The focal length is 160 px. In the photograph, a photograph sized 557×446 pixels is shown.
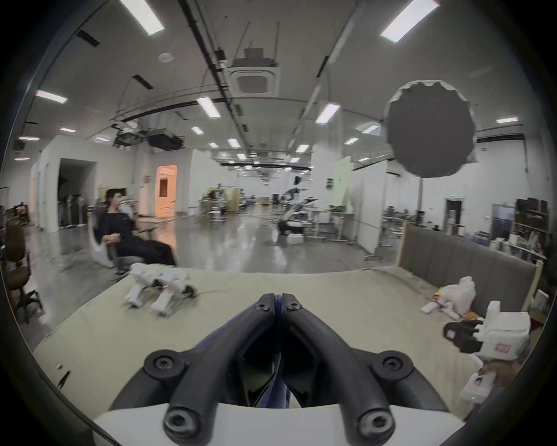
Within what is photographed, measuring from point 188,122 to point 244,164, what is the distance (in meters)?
3.24

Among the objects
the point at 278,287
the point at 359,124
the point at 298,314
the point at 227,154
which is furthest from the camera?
the point at 227,154

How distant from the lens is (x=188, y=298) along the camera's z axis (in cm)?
66.7

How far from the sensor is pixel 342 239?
394.0cm

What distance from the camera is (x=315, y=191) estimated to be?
5765 mm

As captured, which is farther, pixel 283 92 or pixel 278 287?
pixel 283 92

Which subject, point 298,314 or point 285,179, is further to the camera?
point 285,179

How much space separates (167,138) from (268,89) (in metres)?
4.54

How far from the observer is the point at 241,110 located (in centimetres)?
560.1

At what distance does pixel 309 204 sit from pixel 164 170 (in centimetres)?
601.1

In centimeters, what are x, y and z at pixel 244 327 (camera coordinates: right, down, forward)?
(-1.7, 5.1, 6.9)

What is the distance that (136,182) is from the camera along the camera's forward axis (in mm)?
4846

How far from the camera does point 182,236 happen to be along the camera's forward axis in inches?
142.54

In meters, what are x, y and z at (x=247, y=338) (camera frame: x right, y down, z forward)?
(-0.014, 0.053, 0.064)

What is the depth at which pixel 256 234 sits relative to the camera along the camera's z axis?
424.3 cm

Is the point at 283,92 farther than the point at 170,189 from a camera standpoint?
No

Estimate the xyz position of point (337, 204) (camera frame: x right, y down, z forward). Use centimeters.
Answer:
(150.3, -48.7, 403.6)

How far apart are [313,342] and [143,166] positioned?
310.29 inches

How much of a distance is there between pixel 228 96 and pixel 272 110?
255.4 centimetres

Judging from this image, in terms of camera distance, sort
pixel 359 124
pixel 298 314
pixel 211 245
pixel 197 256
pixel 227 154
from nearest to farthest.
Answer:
pixel 298 314 < pixel 197 256 < pixel 211 245 < pixel 359 124 < pixel 227 154

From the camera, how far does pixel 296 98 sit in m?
4.82

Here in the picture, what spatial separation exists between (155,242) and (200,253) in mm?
1459

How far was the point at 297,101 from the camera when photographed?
196.93 inches
